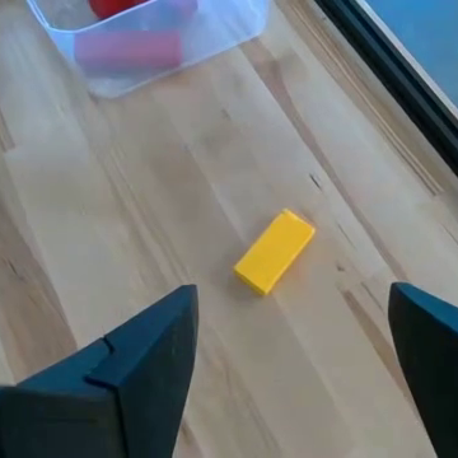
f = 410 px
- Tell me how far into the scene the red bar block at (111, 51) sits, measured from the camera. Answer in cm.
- The distance between the lens and the red bar block at (111, 51) is 31 centimetres.
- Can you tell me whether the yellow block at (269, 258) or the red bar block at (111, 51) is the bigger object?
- Of the yellow block at (269, 258) and the red bar block at (111, 51), the one you would call bigger is the red bar block.
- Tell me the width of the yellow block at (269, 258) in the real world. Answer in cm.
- The real width of the yellow block at (269, 258) is roughly 3 centimetres.
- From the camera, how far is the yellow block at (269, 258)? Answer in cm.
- From the viewpoint of this photo, the yellow block at (269, 258) is 30 centimetres away.
